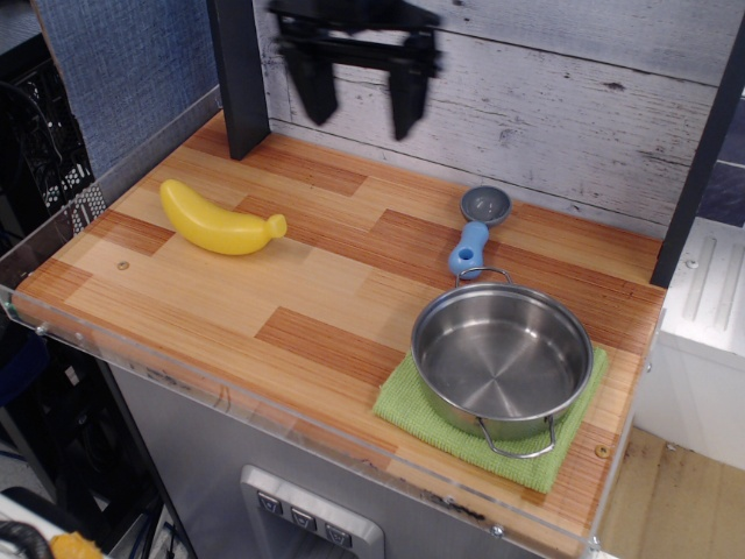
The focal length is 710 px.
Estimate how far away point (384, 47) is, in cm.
37.5
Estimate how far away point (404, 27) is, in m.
0.350
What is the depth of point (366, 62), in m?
0.380
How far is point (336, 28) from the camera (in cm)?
36.2
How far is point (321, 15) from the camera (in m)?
0.364
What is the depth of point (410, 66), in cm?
35.8
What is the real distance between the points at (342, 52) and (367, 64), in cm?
1.5
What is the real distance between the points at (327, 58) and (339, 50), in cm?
1.1
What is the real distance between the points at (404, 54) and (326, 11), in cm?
4.6
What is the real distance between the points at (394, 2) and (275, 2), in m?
0.067
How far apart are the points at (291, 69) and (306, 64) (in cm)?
1.0
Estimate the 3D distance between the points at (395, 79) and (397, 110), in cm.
1.9
